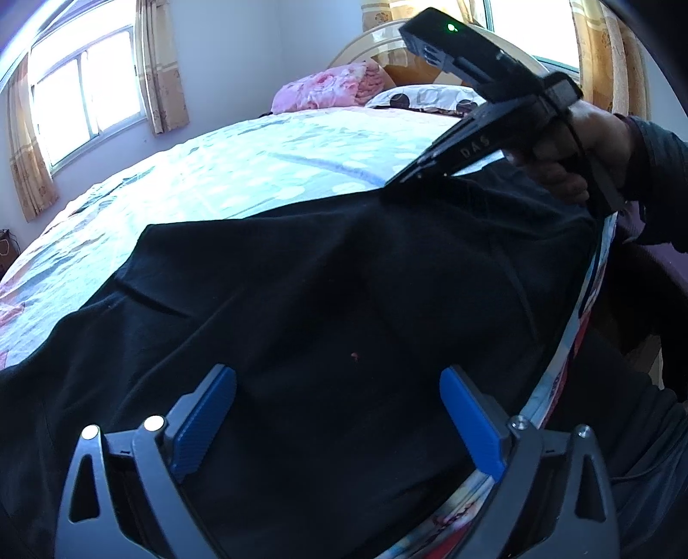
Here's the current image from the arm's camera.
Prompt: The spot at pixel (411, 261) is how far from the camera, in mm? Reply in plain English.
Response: Looking through the camera, the spot at pixel (411, 261) is about 144 millimeters away.

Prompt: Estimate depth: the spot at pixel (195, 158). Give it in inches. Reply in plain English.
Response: In camera coordinates, the spot at pixel (195, 158) has a depth of 19.9 inches.

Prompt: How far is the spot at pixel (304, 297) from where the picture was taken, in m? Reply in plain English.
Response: Looking through the camera, the spot at pixel (304, 297) is about 0.127 meters away.

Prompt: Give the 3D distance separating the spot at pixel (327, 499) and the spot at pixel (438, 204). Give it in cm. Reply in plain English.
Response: distance from the spot at pixel (327, 499) to the spot at pixel (438, 204) is roughly 20.5 centimeters

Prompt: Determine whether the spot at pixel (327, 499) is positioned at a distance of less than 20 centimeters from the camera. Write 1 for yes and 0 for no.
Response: 1

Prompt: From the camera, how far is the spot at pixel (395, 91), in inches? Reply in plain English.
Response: The camera sees the spot at pixel (395, 91) at a depth of 30.9 inches.

